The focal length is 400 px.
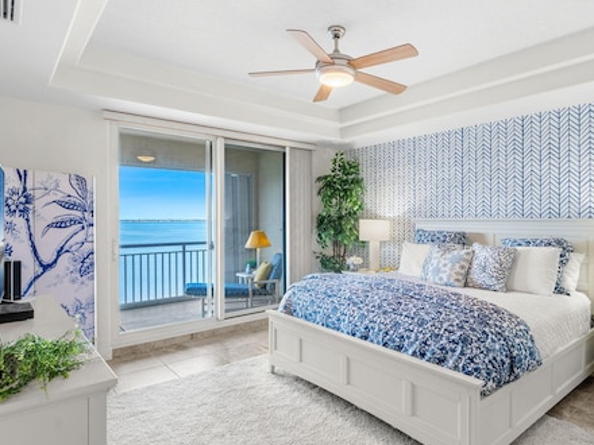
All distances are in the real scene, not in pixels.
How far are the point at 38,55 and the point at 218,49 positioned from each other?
1227 millimetres

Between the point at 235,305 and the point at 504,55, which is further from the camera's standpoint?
the point at 235,305

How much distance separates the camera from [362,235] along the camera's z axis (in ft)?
17.1

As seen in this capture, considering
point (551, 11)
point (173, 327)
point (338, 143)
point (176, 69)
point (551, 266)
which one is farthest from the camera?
point (338, 143)

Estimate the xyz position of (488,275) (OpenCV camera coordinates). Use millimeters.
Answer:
(1666, 464, 3301)

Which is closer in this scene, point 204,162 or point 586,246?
point 586,246

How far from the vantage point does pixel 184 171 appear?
16.0 feet

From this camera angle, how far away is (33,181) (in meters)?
3.69

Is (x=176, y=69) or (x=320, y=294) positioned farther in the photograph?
(x=176, y=69)

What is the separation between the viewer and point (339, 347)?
2.86 metres

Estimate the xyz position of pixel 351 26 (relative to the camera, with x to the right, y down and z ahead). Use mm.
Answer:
(403, -1418, 2837)

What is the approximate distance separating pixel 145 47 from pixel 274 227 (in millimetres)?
2732

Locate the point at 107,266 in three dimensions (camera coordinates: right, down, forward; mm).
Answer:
(-1842, 431, 4187)

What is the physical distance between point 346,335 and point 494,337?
41.0 inches

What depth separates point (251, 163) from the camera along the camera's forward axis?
5.28 meters

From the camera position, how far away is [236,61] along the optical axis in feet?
11.8

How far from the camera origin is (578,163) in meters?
3.42

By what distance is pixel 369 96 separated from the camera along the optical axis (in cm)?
453

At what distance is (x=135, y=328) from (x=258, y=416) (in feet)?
7.34

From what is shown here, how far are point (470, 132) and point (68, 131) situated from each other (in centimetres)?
410

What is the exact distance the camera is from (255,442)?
8.32 ft

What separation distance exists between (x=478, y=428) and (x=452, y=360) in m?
0.34

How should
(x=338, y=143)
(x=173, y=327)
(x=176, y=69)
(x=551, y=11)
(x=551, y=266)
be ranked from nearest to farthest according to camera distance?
(x=551, y=11) < (x=551, y=266) < (x=176, y=69) < (x=173, y=327) < (x=338, y=143)
